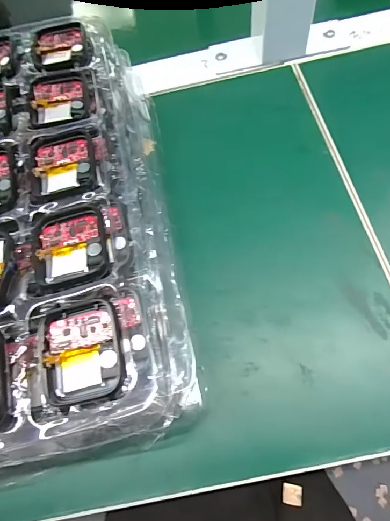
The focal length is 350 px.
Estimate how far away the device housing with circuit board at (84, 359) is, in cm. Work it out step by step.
Endpoints: (84, 305), (83, 403)
True span ≈ 4.4 cm
Span in the image = sqrt((84 - 83)^2 + (403 - 305)^2) = 98 px
Distance = focal length * true span / span in the image = 350 * 4.4 / 98 = 15.7 cm
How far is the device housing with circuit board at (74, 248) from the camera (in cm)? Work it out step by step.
Endpoints: (70, 208), (70, 287)
True span ≈ 4.1 cm
Span in the image = 287 - 208 = 79 px
Distance = focal length * true span / span in the image = 350 * 4.1 / 79 = 18.2 cm
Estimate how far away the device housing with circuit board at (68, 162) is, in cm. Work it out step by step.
Endpoints: (32, 169), (95, 169)
True span ≈ 3.7 cm
Span in the image = 95 - 32 = 63 px
Distance = focal length * true span / span in the image = 350 * 3.7 / 63 = 20.6 cm
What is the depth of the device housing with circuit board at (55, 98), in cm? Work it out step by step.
Endpoints: (29, 105), (87, 96)
True span ≈ 3.8 cm
Span in the image = sqrt((87 - 29)^2 + (105 - 96)^2) = 59 px
Distance = focal length * true span / span in the image = 350 * 3.8 / 59 = 22.5 cm
